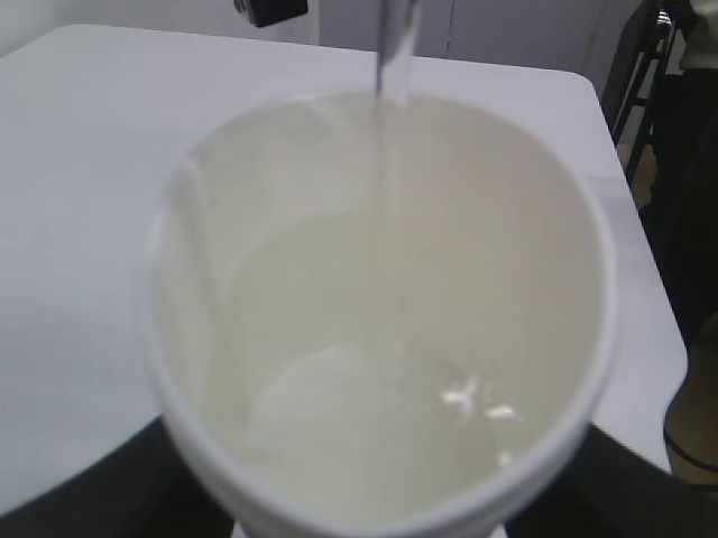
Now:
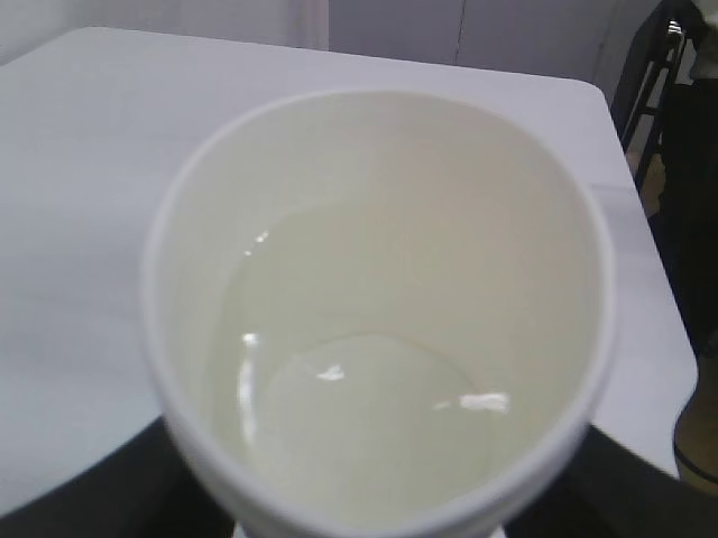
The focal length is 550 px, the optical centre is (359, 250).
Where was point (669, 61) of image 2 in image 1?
[659, 51]
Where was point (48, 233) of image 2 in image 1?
[39, 235]
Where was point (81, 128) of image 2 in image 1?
[70, 127]
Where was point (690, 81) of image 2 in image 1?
[681, 71]
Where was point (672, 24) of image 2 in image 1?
[661, 14]
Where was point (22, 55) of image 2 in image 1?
[10, 54]
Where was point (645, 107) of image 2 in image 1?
[636, 98]
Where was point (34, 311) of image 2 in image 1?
[26, 313]
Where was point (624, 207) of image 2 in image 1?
[615, 200]
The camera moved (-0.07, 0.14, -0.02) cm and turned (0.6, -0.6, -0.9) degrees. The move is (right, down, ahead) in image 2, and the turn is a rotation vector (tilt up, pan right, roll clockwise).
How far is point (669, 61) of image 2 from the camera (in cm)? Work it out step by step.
Match in image 1: (659, 51)
Lens distortion: small
Corrected for the turn = (659, 51) rotated by (-0.6, 0.6, 0.9) degrees = (668, 61)
Parallax in x = 668 - 669 = -1 px, too small to triangulate
Estimated depth ~ 99.6 cm
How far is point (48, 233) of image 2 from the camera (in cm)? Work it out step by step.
Match in image 1: (39, 235)
Lens distortion: small
Corrected for the turn = (39, 235) rotated by (-0.6, 0.6, 0.9) degrees = (47, 236)
Parallax in y = 236 - 233 = 3 px, too small to triangulate
Estimated depth ~ 34.3 cm
